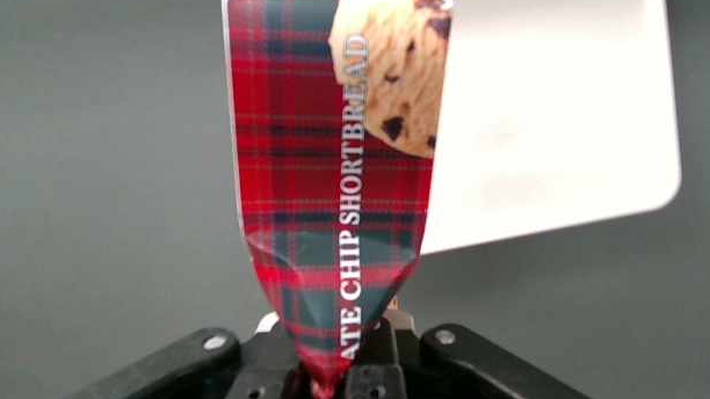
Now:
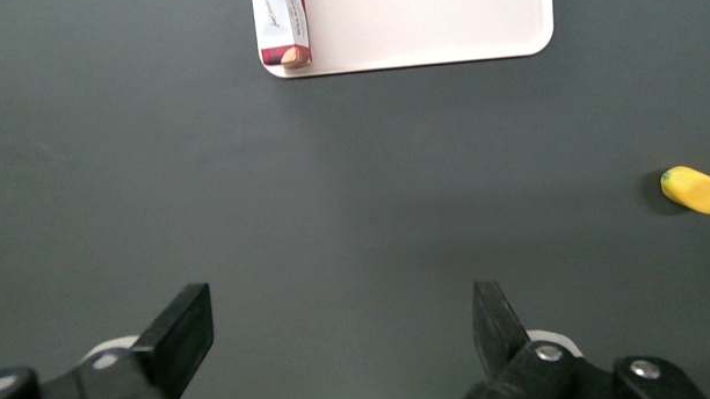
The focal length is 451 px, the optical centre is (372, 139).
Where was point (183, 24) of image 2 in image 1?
[208, 196]
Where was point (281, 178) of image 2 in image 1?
hidden
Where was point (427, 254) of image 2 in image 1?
out of view
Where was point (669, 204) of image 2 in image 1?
out of view
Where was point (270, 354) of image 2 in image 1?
out of view
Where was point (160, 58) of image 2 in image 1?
[183, 239]
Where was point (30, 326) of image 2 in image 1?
out of view
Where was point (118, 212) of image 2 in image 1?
out of view
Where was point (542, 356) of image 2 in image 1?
on the gripper
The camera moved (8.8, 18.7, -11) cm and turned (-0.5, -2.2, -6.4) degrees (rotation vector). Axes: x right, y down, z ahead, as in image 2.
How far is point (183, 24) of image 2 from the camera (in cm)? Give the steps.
Same point in image 1: (208, 196)
Lens distortion: small
Without the rotation = (208, 196) rotated by (0.5, 2.2, 6.4) degrees = (222, 174)
Parallax in y = 174 - 24 = 150 px
Pixels from centre = 174 - 139 = 35 px
Depth = (focal length · move down - pixels from centre · move ahead) / parallax = (451 · 18.7 - 35 · (-11)) / 150 = (8433.7 - (-385)) / 150 = 8818.7 / 150 = 58.8 cm
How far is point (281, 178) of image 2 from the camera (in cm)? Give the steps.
Same point in image 1: hidden, so can't triangulate
Estimated depth ≈ 61.4 cm
